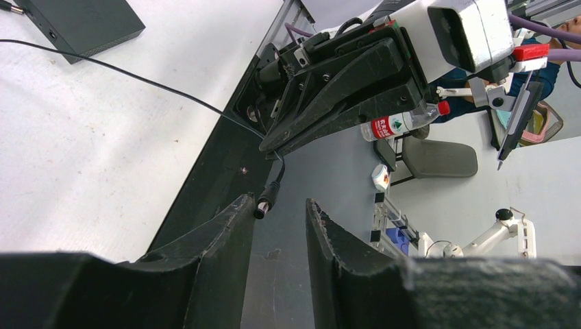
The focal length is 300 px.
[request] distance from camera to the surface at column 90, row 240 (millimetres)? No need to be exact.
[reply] 308
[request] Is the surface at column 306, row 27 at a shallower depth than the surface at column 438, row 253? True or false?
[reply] true
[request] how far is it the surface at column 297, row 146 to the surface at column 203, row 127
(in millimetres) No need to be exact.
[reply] 253
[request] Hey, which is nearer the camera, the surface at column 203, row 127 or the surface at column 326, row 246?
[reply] surface at column 326, row 246
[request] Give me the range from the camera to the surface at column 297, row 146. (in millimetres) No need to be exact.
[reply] 236
